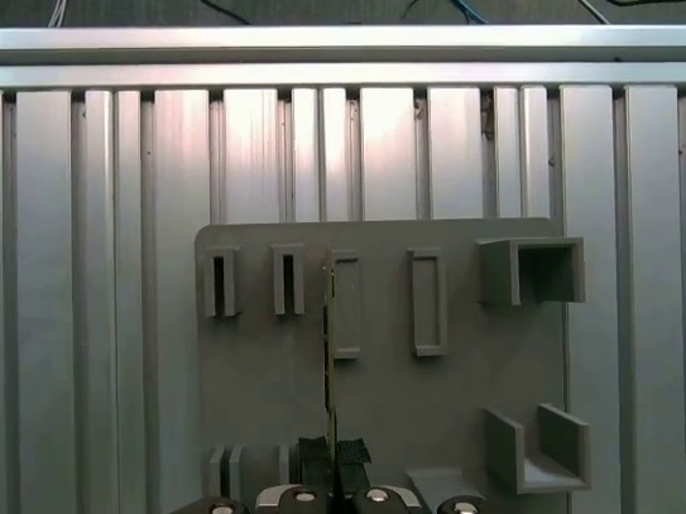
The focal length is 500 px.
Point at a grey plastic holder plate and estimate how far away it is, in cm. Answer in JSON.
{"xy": [428, 355], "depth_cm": 28.2}
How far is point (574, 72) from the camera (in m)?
0.293
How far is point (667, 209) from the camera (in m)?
0.294
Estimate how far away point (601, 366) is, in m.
0.291
